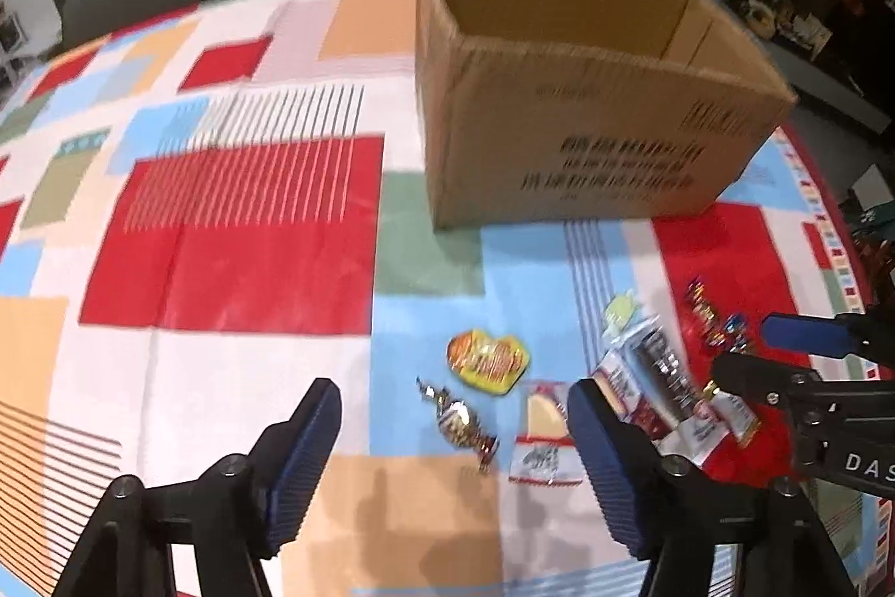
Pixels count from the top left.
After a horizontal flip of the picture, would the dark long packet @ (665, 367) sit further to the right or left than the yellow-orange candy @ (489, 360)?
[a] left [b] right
a
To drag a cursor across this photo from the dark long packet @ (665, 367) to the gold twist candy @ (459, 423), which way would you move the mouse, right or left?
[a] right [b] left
b
